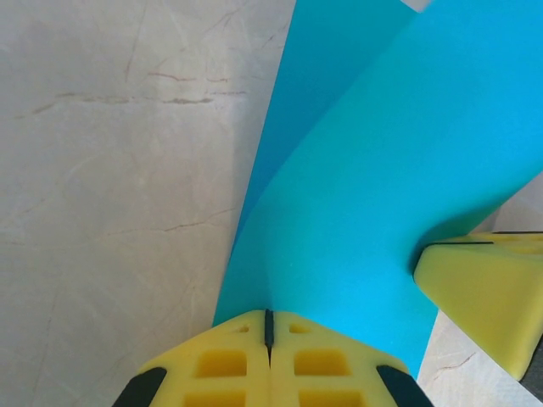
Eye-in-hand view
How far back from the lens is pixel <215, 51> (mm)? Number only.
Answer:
69
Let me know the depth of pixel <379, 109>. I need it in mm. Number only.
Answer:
91
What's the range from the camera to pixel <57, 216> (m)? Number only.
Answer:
0.063
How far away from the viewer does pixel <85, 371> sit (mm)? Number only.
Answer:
74
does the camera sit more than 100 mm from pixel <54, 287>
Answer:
No
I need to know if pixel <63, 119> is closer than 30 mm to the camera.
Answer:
No
